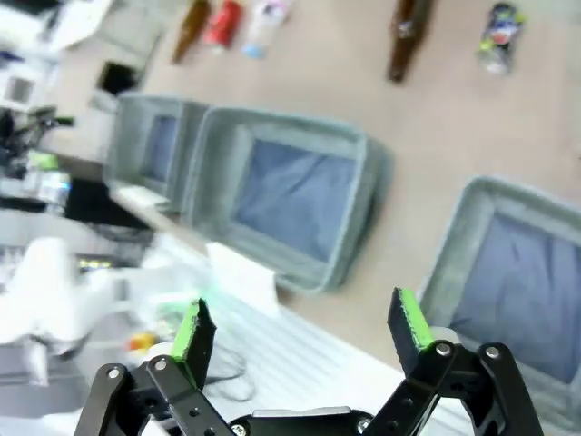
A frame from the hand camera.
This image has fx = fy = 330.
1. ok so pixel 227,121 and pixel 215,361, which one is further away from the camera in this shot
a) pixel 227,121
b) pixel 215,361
b
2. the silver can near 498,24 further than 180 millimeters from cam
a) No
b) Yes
b
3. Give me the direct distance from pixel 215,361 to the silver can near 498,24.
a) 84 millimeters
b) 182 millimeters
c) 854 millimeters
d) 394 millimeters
c
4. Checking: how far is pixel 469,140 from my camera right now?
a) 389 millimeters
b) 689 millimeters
a
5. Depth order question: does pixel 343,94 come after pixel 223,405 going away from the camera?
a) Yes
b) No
b
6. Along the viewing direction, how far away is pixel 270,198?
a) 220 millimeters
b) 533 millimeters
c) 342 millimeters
b
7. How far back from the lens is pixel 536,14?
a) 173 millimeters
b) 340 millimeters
b
